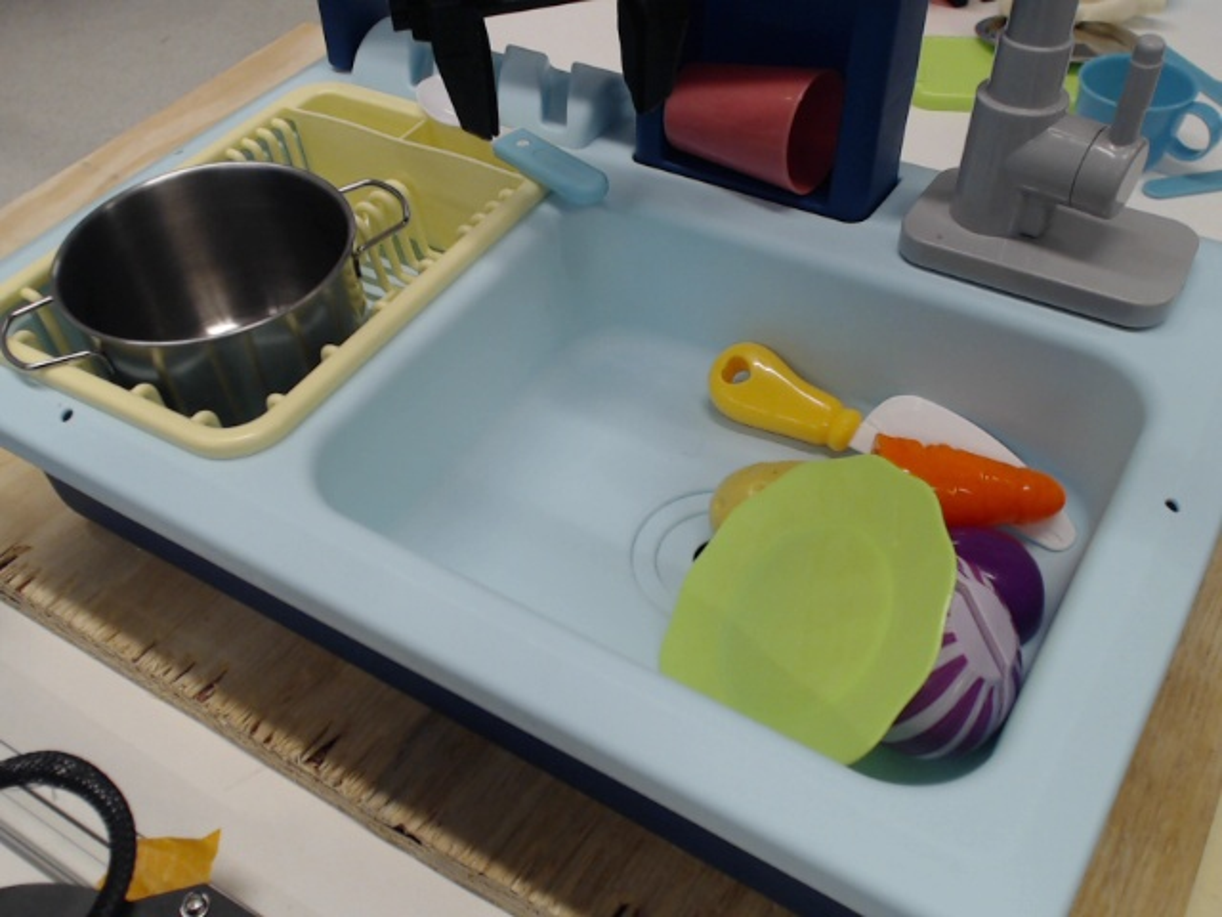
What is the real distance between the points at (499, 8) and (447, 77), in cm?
2.7
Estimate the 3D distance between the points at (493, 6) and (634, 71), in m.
0.05
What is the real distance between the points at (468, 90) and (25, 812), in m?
0.25
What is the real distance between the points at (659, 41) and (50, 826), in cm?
28.6
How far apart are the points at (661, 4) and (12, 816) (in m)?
0.29
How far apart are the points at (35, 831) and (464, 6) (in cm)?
26.2
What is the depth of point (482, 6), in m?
0.36
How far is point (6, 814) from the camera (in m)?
0.28
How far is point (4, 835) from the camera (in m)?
0.27
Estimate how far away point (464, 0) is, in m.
0.36
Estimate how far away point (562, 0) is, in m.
0.37
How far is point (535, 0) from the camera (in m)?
0.37
